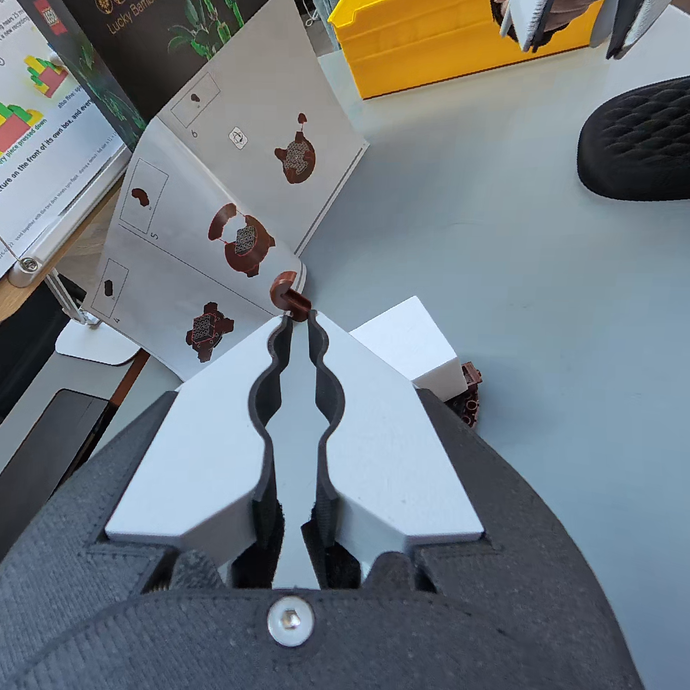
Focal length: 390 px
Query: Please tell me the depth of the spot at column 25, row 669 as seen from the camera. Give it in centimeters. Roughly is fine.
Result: 4 centimeters
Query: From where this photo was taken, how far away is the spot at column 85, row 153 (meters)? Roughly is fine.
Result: 0.34 meters
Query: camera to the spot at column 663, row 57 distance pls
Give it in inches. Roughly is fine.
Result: 16 inches
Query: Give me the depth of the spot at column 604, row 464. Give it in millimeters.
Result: 226 millimeters
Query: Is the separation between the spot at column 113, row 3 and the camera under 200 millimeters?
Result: no
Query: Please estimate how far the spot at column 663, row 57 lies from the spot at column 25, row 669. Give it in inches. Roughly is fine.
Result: 23 inches
